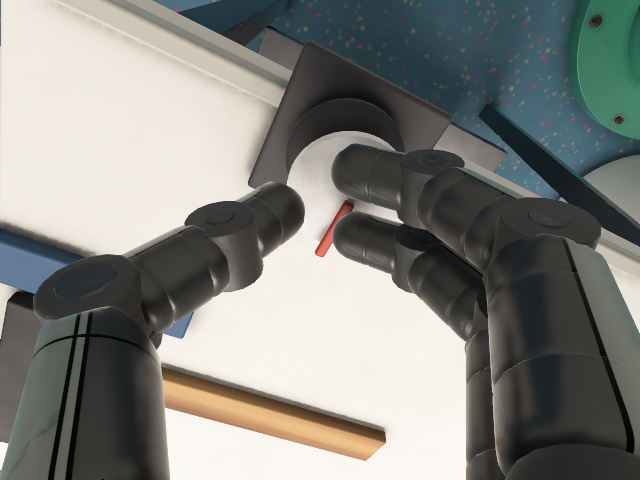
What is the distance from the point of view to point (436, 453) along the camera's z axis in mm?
343

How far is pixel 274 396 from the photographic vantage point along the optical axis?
0.299 m

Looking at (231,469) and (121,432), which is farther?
(231,469)

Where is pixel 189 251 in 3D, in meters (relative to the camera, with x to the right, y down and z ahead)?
(-0.031, 0.003, 0.092)

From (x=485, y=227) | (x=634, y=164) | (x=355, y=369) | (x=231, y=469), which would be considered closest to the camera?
(x=485, y=227)

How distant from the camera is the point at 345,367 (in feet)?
0.912

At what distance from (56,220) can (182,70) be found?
0.113 meters

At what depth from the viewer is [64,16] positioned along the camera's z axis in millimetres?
157

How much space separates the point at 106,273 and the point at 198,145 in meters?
0.117

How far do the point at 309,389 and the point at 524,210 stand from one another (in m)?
0.251

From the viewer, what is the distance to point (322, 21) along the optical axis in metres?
0.866

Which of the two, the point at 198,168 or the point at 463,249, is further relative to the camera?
the point at 198,168

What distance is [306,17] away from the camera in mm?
862

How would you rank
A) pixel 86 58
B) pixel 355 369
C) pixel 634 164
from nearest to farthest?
pixel 86 58
pixel 355 369
pixel 634 164

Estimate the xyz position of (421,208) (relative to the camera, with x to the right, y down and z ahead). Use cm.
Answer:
(2.5, -0.8, 9.5)

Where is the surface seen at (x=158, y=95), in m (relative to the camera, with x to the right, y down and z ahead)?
(-0.072, -0.064, 0.174)

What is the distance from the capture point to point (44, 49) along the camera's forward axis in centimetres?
16.4

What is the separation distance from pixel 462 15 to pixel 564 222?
960mm

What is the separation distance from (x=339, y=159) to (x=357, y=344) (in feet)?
0.593

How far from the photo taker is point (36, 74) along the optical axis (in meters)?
0.169

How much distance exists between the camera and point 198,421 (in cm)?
32.0

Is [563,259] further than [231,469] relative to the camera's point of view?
No

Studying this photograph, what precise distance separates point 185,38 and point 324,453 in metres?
0.335
